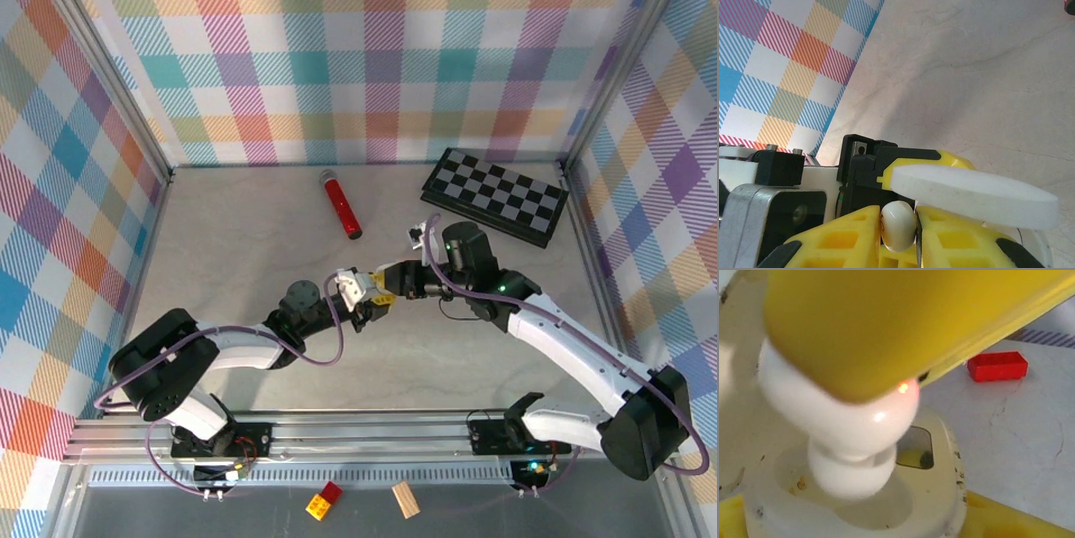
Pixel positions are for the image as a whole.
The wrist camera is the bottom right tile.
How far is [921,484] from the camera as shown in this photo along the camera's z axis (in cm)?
6.7

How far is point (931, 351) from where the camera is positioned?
0.034m

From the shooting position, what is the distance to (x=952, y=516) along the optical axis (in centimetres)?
6.4

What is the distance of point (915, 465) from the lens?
7.3 centimetres

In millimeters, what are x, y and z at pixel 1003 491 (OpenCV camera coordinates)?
(88, 73, 337)

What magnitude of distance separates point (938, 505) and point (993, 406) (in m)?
0.386

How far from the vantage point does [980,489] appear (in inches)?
13.36

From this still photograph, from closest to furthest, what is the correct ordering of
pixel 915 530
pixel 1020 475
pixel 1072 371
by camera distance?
pixel 915 530 < pixel 1020 475 < pixel 1072 371

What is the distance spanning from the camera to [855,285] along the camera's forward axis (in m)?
0.033

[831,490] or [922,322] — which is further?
[831,490]

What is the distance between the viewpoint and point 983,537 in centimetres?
7.0

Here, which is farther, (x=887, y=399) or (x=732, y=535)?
(x=732, y=535)

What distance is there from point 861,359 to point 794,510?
0.032m

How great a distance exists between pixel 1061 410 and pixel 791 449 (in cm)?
41.2

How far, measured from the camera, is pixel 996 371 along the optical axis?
47.0cm

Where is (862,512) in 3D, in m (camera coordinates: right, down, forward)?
(-0.006, 0.017, 0.062)

